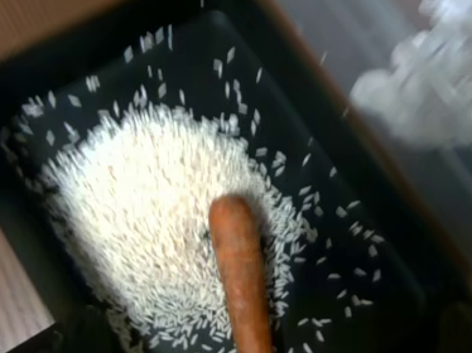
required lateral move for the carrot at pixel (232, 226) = left
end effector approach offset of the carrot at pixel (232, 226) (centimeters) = 12
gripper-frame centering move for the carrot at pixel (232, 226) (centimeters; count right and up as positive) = (-2, -5)
